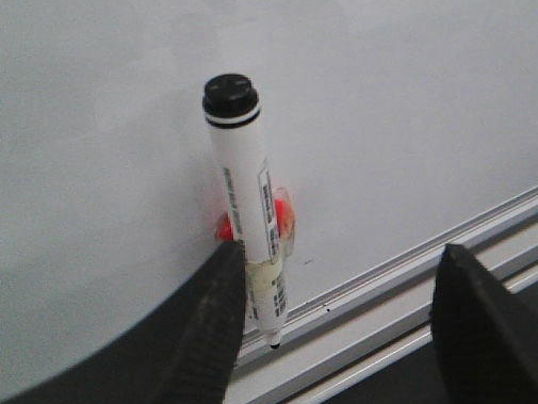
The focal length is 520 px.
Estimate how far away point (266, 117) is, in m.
0.18
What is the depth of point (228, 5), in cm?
15.1
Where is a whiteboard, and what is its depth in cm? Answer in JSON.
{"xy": [443, 52], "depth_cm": 20.0}
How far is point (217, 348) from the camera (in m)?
0.09
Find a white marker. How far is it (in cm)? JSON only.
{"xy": [230, 97], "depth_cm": 14.0}
